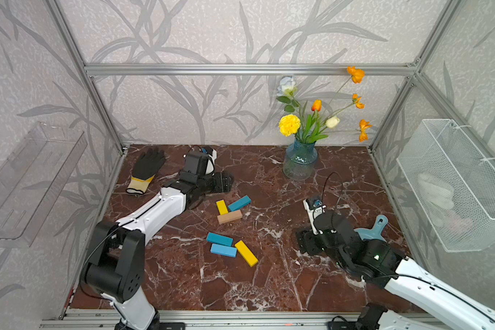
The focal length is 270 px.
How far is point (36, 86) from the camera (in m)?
0.765
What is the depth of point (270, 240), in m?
0.943
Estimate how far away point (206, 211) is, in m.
1.023
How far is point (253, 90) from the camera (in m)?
1.058
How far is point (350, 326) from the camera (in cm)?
76.0
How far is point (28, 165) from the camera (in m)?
0.738
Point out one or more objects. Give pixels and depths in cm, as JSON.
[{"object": "white wire basket", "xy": [453, 188], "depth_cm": 78.2}, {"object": "white cloth in basket", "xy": [436, 193], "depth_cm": 77.2}, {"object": "blue glass vase", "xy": [299, 161], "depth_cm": 102.7}]
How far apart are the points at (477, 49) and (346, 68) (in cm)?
34.3
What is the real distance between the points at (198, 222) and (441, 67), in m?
0.980
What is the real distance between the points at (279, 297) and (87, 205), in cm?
77.8
